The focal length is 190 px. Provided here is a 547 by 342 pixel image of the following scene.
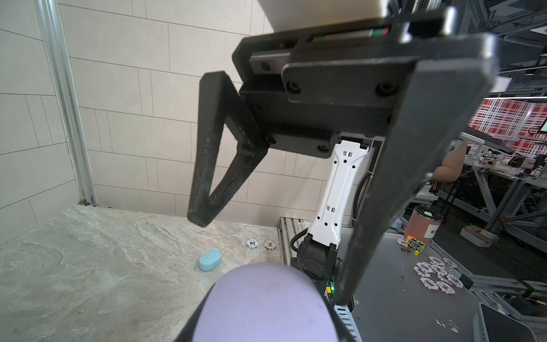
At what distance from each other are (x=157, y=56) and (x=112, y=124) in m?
0.262

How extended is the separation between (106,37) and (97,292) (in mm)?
637

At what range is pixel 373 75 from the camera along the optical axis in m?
0.070

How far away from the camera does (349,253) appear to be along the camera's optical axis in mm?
73

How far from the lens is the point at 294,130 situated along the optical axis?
0.129 meters

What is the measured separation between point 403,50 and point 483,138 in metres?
0.640

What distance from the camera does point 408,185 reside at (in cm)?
6.0

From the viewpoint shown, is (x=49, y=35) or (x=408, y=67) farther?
(x=49, y=35)

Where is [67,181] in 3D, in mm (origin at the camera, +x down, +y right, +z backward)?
(-2, -664, -645)

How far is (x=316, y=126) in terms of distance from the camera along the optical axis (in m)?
0.121

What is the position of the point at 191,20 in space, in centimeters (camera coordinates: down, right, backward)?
(-42.9, -20.4, -54.1)

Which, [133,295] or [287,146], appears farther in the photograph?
[133,295]

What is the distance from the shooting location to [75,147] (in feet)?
2.097

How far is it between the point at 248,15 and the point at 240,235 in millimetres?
612

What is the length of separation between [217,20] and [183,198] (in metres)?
0.554

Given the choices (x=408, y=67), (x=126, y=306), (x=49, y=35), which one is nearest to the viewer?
(x=408, y=67)

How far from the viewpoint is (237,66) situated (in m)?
0.118

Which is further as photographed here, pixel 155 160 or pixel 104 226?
pixel 155 160

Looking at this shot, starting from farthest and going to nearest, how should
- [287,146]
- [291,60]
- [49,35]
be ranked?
[49,35] > [287,146] > [291,60]

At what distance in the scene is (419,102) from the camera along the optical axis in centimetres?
5.7

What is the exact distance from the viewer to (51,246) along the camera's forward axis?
1.603ft

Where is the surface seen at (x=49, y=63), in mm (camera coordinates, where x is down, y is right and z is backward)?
(-320, -614, -549)

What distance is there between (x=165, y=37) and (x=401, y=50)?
0.690 meters
